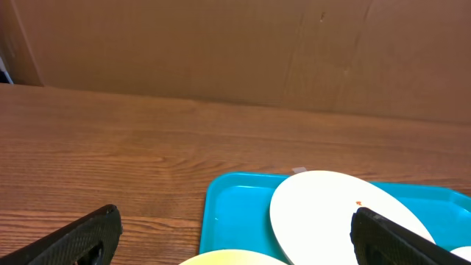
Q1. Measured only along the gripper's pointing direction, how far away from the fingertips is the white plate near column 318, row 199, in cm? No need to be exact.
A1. 19cm

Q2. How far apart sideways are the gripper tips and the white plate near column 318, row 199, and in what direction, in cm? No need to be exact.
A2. Right: 11cm

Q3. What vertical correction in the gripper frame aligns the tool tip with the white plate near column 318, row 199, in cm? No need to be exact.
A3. Down: 16cm

